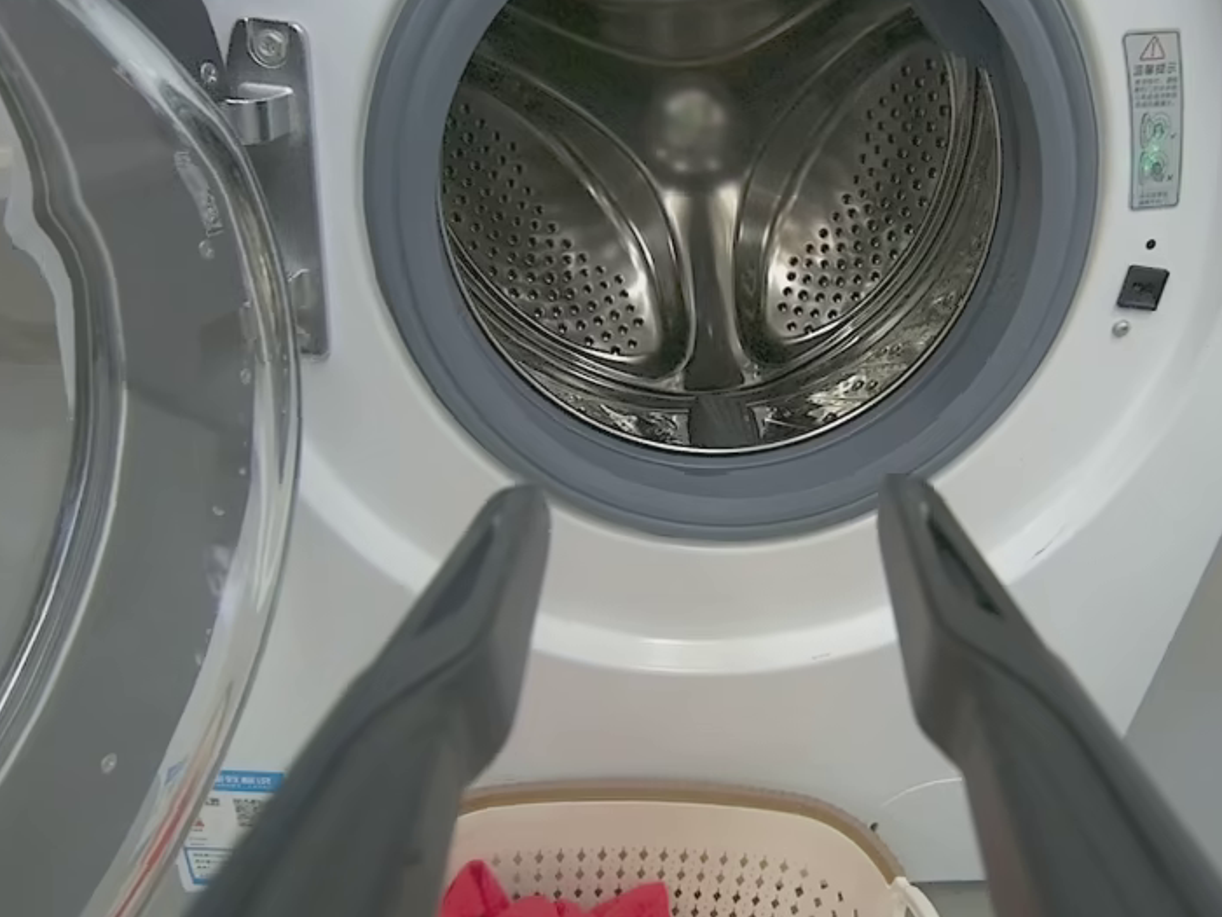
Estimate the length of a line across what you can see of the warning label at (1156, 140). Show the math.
Real span ≈ 7.6 cm
Endpoints: (1152, 32), (1159, 209)
Apparent span = √((1159 - 1152)² + (209 - 32)²) = 177 px
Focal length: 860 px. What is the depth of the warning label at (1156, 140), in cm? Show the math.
Distance from the camera = focal length × real span / apparent span = 860 × 7.6 / 177 = 36.9 cm
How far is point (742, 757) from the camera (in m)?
0.479
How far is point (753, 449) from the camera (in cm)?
46.4
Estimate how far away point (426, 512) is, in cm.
40.3
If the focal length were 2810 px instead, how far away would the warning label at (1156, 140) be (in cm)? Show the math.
Distance from the camera = focal length × real span / apparent span = 2810 × 7.6 / 177 = 120.7 cm
